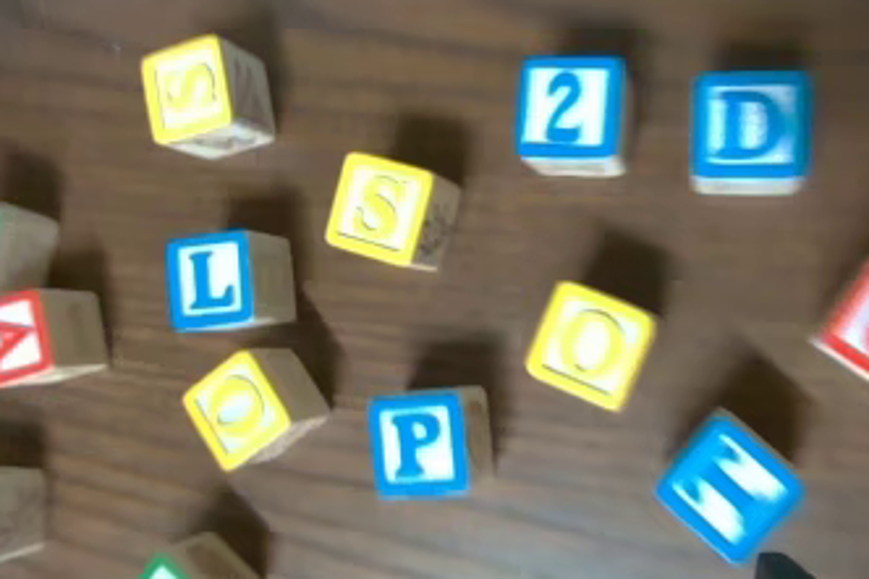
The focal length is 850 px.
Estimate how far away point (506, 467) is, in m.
0.283
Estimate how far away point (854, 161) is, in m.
0.256
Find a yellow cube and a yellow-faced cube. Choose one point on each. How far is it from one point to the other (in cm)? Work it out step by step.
Yellow cube: at (592, 336), depth: about 24.5 cm
Yellow-faced cube: at (202, 74), depth: about 27.6 cm
Gap across the image: about 15.1 cm
Depth gap = 27.6 - 24.5 = 3.1 cm
Straight-line distance = sqrt(gap across the image^2 + depth gap^2) = sqrt(15.1^2 + 3.1^2) = 15.4 cm
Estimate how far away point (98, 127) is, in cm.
32.1
